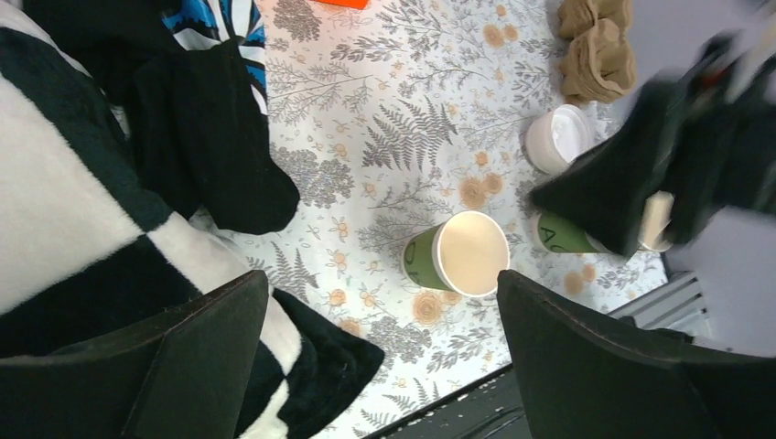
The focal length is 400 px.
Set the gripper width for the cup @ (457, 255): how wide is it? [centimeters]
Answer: 10.9 cm
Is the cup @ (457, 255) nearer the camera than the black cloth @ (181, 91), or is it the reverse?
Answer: The black cloth
